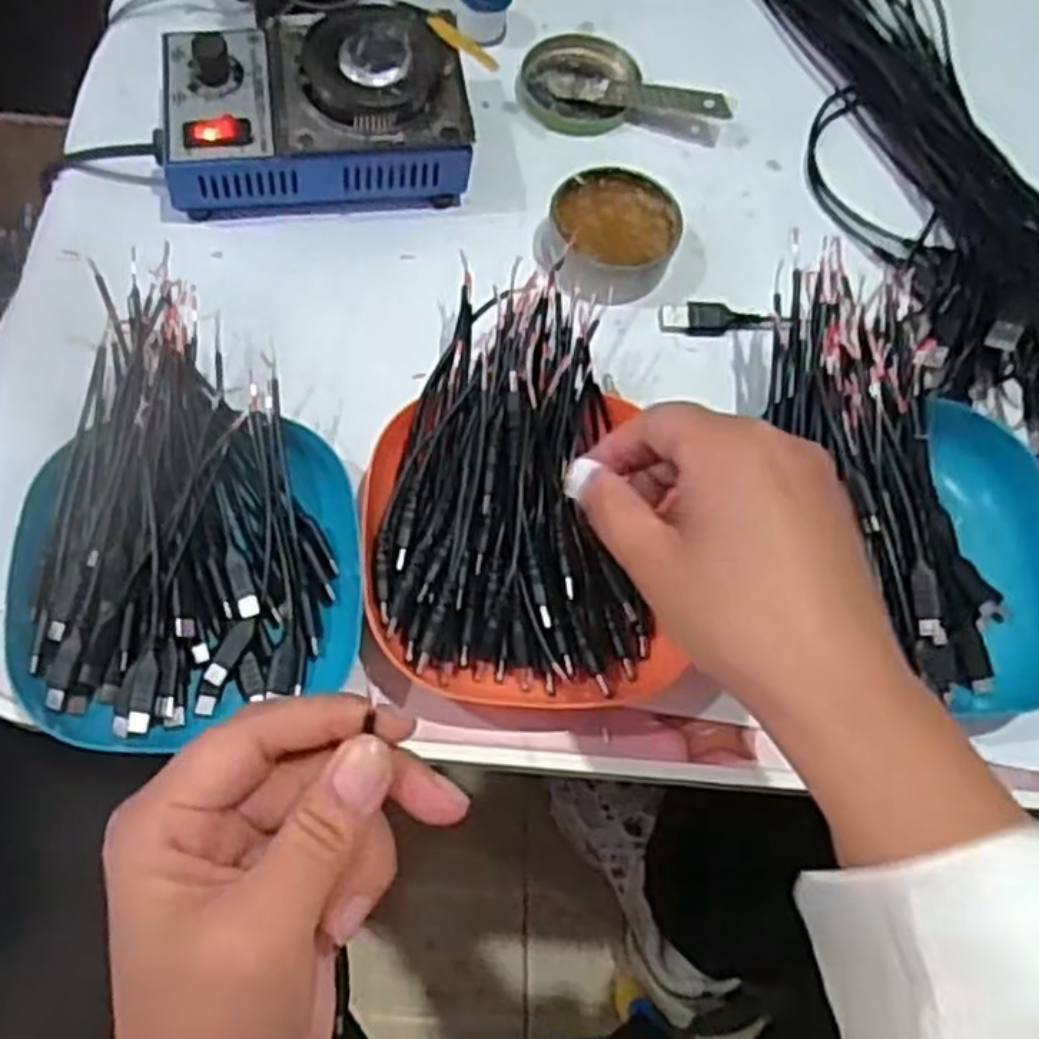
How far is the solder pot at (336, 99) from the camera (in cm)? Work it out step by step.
Edge pixels: (155, 139), (474, 123)
True span ≈ 16.1 cm
Span in the image = √((474 - 155)² + (139 - 123)²) = 319 px
Focal length ≈ 970 px
Depth = focal length · true span / span in the image = 970 · 16.1 / 319 = 49.0 cm
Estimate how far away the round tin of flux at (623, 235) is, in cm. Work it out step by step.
Edge pixels: (546, 239), (682, 239)
True span ≈ 6.7 cm
Span in the image = 682 - 546 = 136 px
Depth = focal length · true span / span in the image = 970 · 6.7 / 136 = 47.8 cm
